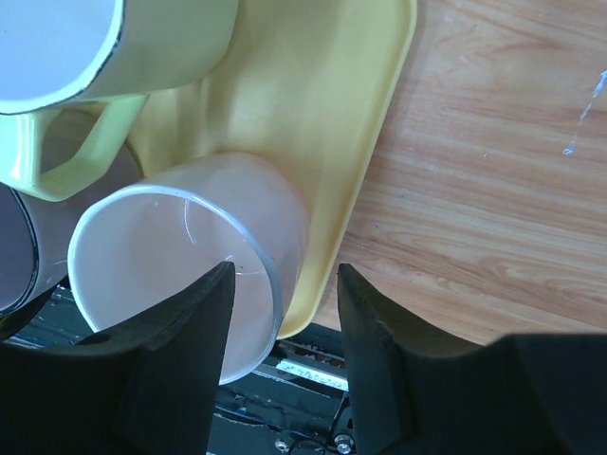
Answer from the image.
For this image, determine the depth of the point at (605, 272).
Answer:
19.9 centimeters
Is distance camera to the point at (20, 64) smaller than 30 centimeters? Reply YES or NO.
Answer:
YES
Can you tell how far the point at (156, 142) is from the camera?
Answer:
21.2 centimeters
Tell me how far into the scene the point at (364, 38) sits, measured from the camera.
Answer:
17.5 centimeters
Estimate the distance between the camera and the point at (467, 143).
Answer:
18.8 centimeters
